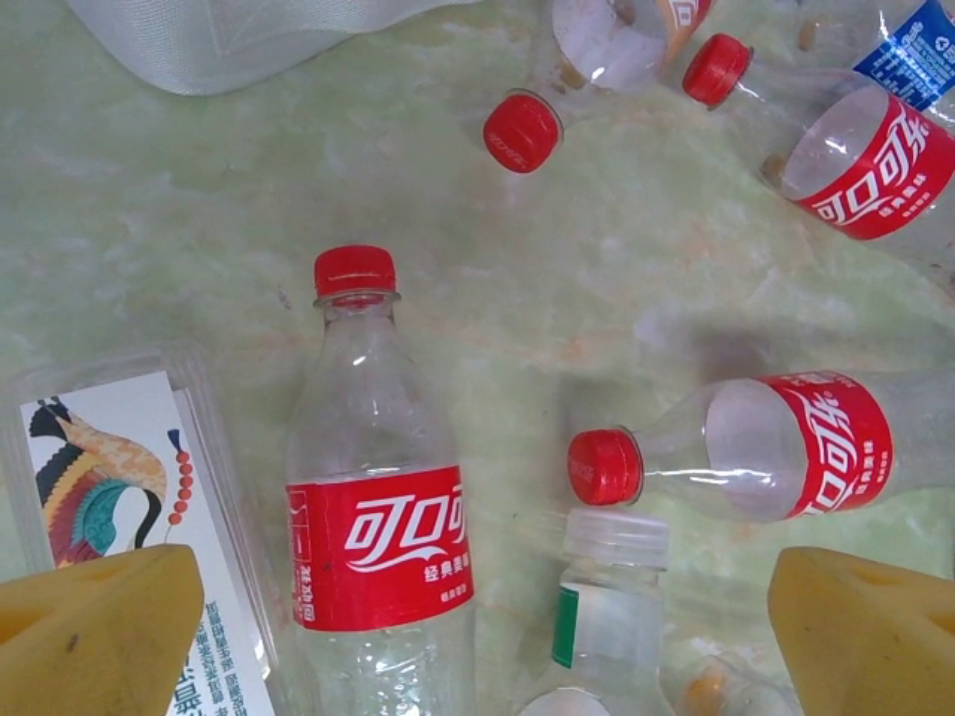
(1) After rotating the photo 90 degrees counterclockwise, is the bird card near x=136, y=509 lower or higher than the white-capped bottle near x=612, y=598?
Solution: Lower
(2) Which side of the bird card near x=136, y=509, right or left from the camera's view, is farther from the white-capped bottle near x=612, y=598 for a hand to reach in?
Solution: Left
